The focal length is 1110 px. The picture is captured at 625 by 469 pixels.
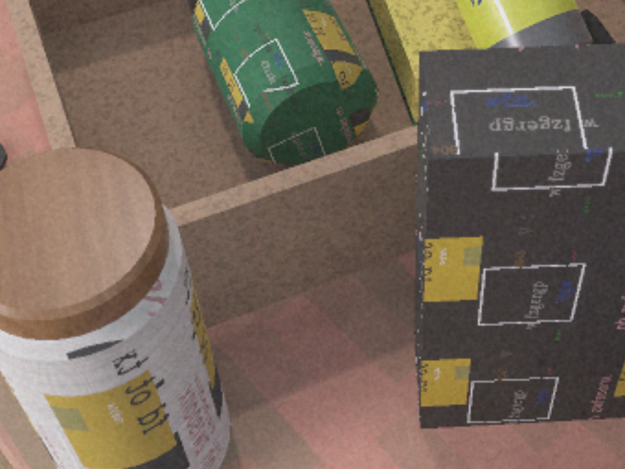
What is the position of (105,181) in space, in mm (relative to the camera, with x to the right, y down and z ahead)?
(-60, -16, 333)

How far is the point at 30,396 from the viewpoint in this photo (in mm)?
350

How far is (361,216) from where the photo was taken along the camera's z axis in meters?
0.451

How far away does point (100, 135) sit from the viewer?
0.532 meters

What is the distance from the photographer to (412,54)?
1.624ft

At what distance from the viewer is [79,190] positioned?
0.332m

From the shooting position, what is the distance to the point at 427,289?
0.355 meters

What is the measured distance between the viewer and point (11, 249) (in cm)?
32.2

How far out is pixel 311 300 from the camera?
0.478 m

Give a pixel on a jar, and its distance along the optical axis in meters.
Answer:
(280, 52), 0.470 meters
